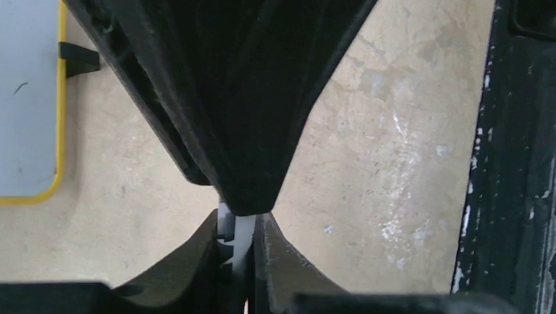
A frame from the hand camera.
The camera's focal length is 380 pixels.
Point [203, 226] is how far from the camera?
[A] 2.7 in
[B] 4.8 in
[B] 4.8 in
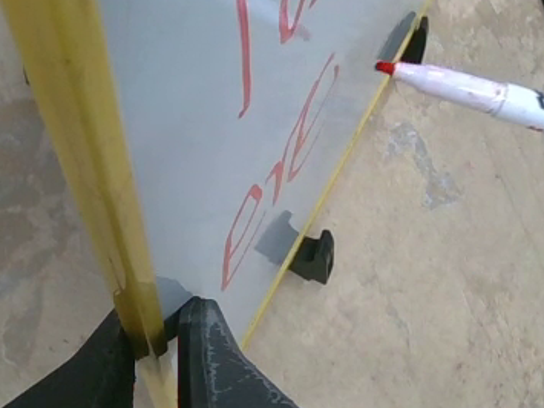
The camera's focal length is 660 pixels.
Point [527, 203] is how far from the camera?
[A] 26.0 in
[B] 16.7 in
[B] 16.7 in
